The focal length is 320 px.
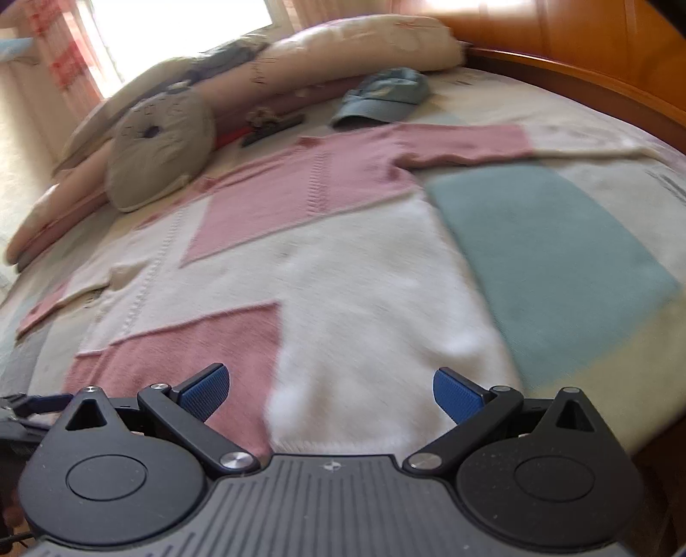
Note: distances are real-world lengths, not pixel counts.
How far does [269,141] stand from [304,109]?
8.64 inches

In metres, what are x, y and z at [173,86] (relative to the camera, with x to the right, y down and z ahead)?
(-0.415, -0.541, 0.625)

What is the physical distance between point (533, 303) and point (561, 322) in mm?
24

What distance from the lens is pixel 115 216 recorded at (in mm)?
668

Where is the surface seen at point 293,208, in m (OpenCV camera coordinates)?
(-0.045, -0.097, 0.352)

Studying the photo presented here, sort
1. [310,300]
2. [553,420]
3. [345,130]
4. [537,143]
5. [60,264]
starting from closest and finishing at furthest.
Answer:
[553,420] → [310,300] → [537,143] → [345,130] → [60,264]

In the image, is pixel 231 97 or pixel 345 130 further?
pixel 231 97

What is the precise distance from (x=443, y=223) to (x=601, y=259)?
0.139m

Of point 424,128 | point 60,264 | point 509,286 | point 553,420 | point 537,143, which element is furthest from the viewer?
point 60,264

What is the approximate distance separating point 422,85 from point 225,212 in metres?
0.467

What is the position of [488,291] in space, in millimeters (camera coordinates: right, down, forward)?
(106, -2, 201)

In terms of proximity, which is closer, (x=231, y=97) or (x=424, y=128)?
(x=424, y=128)

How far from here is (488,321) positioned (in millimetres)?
182

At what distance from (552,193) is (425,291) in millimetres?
178

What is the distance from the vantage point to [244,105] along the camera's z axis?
71.1 centimetres

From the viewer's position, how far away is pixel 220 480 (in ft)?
0.165

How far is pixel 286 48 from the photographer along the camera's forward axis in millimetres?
676

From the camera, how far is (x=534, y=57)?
47.1cm

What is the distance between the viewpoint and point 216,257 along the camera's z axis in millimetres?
331

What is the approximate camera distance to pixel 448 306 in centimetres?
20.0

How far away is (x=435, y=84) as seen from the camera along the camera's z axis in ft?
2.061

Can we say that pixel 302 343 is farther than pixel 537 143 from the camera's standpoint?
No

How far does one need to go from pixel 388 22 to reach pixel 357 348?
94.1 cm
